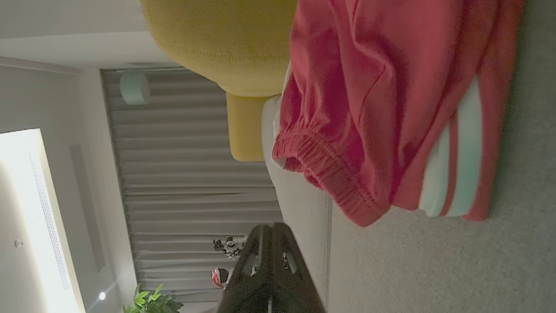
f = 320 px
How far into the scene is the surface at [9, 79], counting from the camera? Use a full sentence. The surface at [9, 79] lies at roughly 8.7 feet from the camera.
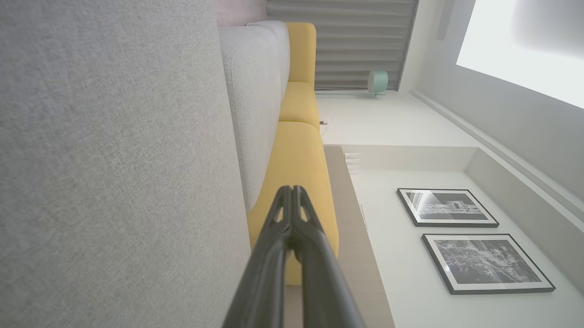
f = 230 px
How far into the scene is the surface at [370, 10], counting from the camera? Use a full sentence. The surface at [370, 10] lies at roughly 10.5 feet from the camera.
